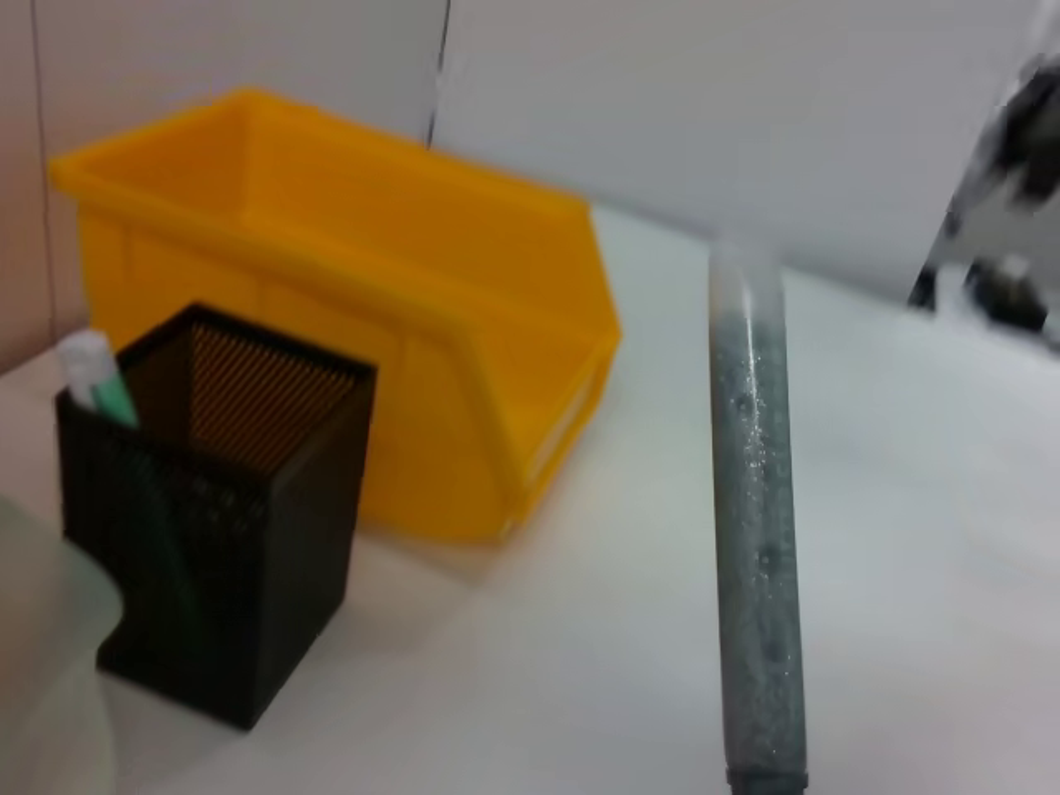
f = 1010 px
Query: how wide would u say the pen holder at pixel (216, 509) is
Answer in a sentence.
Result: To fit around the pen holder at pixel (216, 509), the fingers should spread 0.100 meters.
